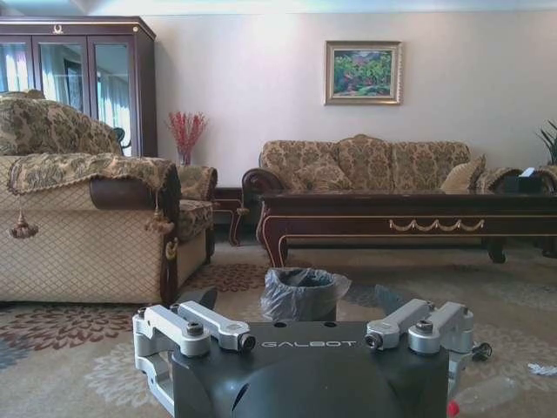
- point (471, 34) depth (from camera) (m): 3.53
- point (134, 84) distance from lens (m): 3.23
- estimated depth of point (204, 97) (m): 3.64
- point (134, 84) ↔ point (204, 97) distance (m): 0.71
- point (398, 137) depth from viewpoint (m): 3.65
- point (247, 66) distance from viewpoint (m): 3.60
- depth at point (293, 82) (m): 3.61
